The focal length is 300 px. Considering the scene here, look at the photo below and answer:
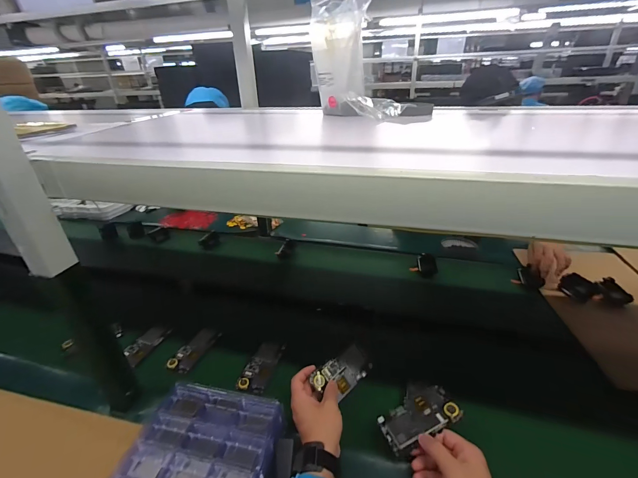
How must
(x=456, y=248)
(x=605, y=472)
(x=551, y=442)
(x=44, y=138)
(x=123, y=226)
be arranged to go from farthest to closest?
1. (x=123, y=226)
2. (x=456, y=248)
3. (x=551, y=442)
4. (x=605, y=472)
5. (x=44, y=138)

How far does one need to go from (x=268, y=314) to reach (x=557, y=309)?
0.80 meters

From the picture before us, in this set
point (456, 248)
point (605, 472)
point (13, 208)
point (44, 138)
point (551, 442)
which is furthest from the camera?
point (456, 248)

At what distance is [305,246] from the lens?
1.08m

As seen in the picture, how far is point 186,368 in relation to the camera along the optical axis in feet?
2.14

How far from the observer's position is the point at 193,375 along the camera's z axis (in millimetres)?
642

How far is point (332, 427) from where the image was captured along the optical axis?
45.7cm

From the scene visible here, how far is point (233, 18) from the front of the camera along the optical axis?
0.81m

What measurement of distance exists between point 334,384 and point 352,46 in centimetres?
65.7

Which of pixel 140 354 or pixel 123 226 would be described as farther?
pixel 123 226

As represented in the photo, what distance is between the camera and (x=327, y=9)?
25.53 inches

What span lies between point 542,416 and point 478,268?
1.250ft

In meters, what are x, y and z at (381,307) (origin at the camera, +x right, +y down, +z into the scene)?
(0.190, 0.209, 0.932)

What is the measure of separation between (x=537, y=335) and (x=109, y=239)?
1.43 meters

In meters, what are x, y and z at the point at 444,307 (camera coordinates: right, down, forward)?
(0.364, 0.199, 0.882)

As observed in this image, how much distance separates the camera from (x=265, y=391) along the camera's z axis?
61.1 centimetres

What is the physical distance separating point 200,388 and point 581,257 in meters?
1.00

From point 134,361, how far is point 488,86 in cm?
127.0

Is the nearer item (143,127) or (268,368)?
(268,368)

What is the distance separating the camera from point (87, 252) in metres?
1.18

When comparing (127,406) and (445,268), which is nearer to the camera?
(127,406)

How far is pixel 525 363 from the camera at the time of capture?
2.502 feet

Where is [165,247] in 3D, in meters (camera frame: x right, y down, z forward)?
(-0.616, 0.034, 1.221)
